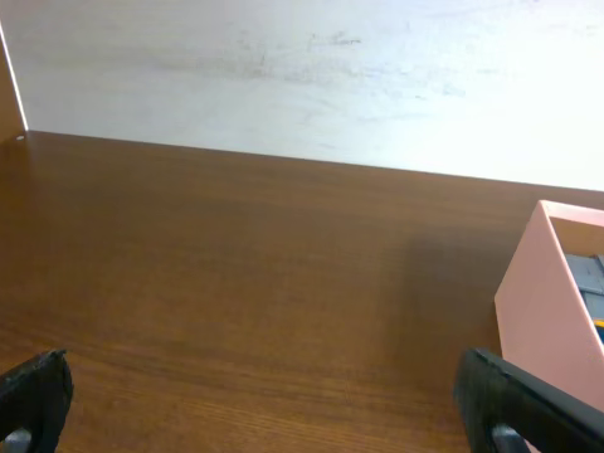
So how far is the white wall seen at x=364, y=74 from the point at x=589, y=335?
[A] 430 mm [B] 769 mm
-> [A]
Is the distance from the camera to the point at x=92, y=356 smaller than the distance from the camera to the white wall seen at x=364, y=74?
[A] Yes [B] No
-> [A]
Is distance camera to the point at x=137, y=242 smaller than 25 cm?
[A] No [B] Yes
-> [A]
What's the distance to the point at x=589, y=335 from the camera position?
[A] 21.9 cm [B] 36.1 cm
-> [A]
